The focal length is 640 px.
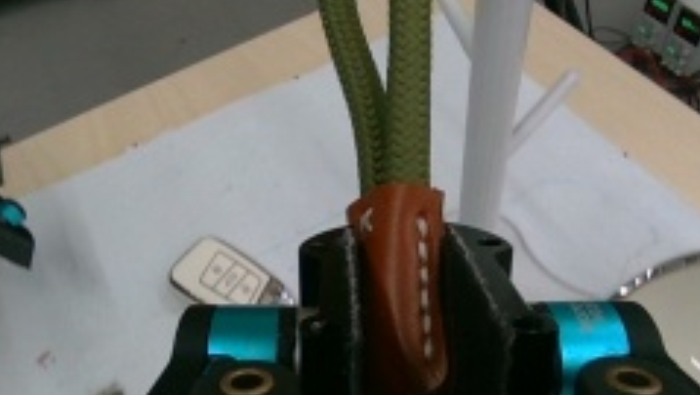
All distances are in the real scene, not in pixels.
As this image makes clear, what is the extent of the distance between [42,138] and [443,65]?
1.011 feet

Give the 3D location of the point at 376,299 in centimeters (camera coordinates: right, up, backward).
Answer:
(0.4, -1.5, -9.5)

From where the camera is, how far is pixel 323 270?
0.296ft

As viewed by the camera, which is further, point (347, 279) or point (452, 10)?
point (452, 10)

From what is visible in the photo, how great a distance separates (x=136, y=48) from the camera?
155.7cm

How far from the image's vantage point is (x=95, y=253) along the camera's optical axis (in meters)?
0.387

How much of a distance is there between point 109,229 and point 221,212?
7.2 centimetres

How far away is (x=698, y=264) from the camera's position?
0.234 m

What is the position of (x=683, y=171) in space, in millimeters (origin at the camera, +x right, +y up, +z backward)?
(213, 16, -414)

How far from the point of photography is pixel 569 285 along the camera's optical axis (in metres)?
0.346

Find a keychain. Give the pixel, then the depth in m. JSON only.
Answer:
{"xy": [402, 305], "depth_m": 0.094}

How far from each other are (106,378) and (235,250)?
0.098 meters

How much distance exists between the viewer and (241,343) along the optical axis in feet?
0.263

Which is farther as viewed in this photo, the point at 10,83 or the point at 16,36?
the point at 16,36

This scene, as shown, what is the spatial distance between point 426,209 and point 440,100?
1.179 ft

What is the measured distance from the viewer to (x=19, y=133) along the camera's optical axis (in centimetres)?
139.4

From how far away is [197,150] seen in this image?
17.23 inches

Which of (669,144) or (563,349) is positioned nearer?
(563,349)
